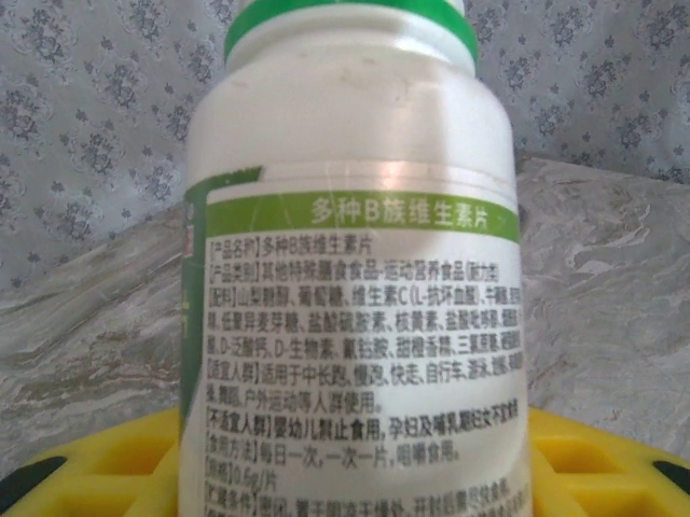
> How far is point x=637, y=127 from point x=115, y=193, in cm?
roughly 70.9 cm
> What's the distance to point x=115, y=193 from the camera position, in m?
roughly 0.540 m
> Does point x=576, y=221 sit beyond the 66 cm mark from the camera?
no
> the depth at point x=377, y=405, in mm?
roughly 43 mm
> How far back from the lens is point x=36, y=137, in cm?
roughly 45.6 cm
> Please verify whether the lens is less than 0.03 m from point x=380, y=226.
no
